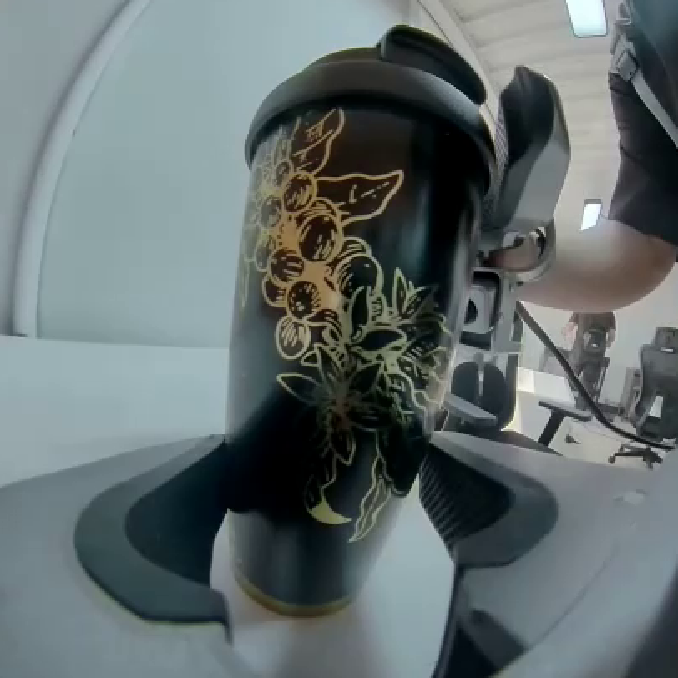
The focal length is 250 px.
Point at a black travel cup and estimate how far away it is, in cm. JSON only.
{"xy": [369, 152], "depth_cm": 6.4}
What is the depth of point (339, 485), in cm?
7.5
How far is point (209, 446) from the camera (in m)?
0.091
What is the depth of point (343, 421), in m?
0.073
